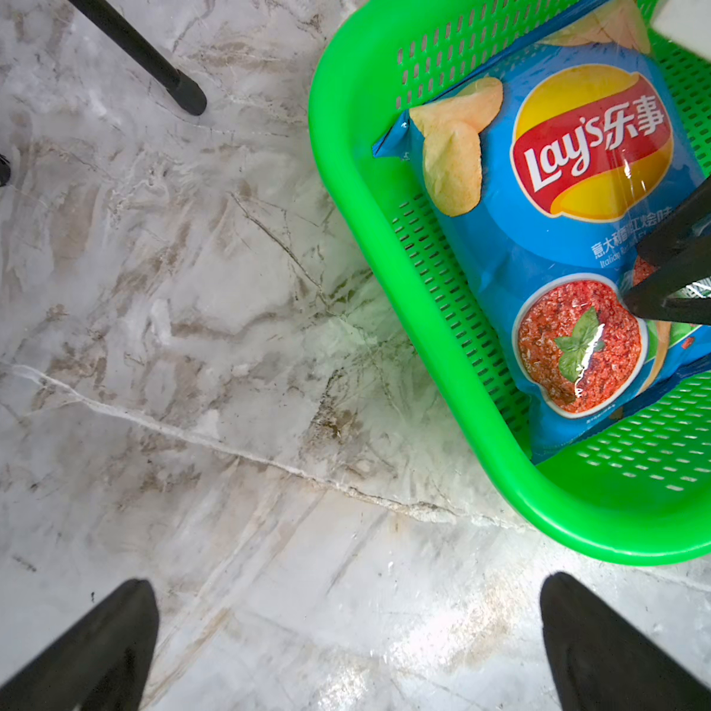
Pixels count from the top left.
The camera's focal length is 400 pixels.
Which image half, left or right, should the arm drop a lid in so it shares a side with the blue chip bag seen at x=549, y=151? -> Right
Would the blue chip bag seen at x=549, y=151 be in the half of this photo touching the neighbouring image if the neighbour went on the left? -> No
